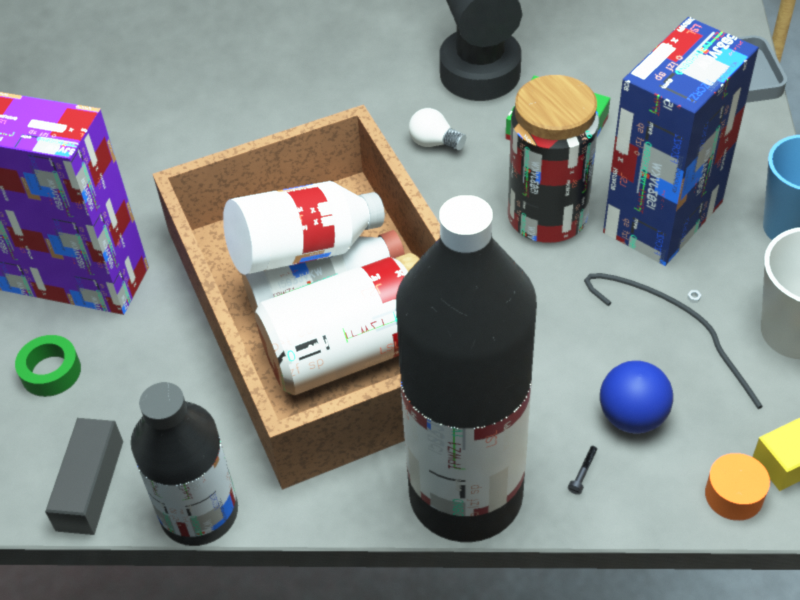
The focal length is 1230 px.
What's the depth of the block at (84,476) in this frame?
Approx. 0.929 metres
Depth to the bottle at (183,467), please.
Approx. 0.844 metres
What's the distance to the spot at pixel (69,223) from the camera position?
Approx. 0.985 metres
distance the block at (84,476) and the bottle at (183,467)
Approx. 0.125 metres
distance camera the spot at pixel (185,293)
Approx. 1.082 metres
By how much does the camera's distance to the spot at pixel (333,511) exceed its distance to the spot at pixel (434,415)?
Approx. 0.143 metres
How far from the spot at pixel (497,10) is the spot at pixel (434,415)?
Approx. 0.494 metres
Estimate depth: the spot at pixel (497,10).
Approx. 1.144 metres
